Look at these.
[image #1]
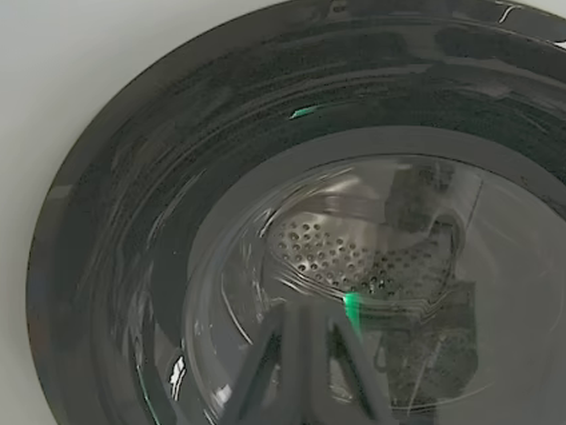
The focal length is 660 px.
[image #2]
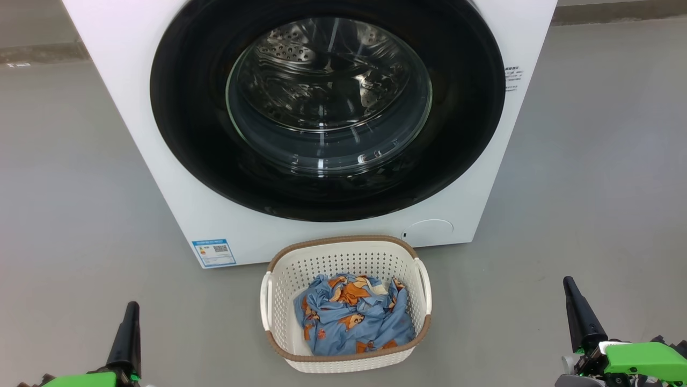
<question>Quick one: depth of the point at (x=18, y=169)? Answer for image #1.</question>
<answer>That's 0.402 m.</answer>
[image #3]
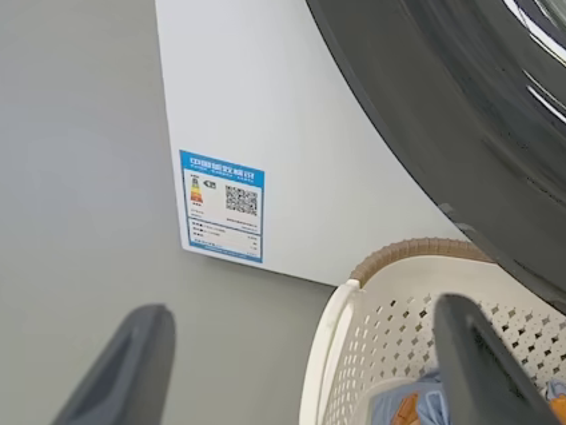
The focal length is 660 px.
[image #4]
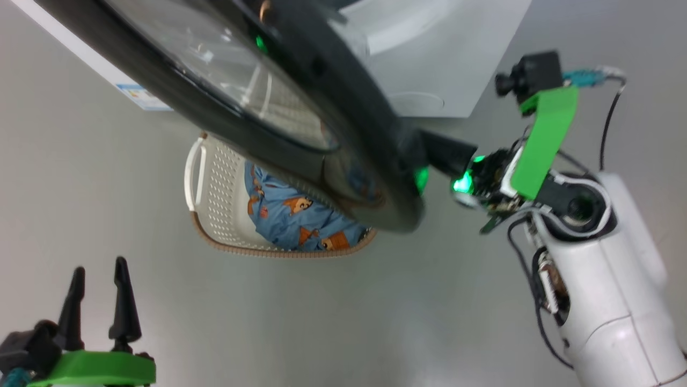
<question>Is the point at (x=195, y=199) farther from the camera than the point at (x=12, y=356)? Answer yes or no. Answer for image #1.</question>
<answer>no</answer>
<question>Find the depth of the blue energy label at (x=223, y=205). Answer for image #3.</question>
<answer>0.499 m.</answer>
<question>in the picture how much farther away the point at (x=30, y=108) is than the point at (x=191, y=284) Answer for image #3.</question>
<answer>Something like 0.139 m.</answer>
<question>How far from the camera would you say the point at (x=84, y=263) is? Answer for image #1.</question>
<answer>Estimated at 0.397 m.</answer>
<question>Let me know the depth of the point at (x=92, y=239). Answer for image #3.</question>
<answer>0.584 m or so.</answer>
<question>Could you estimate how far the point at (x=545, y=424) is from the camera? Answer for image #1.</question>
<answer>It's roughly 0.462 m from the lens.</answer>
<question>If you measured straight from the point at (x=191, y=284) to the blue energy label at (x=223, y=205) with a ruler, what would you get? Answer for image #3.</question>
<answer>Looks like 0.093 m.</answer>
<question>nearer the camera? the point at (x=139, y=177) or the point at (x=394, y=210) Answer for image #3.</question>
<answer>It's the point at (x=394, y=210).</answer>
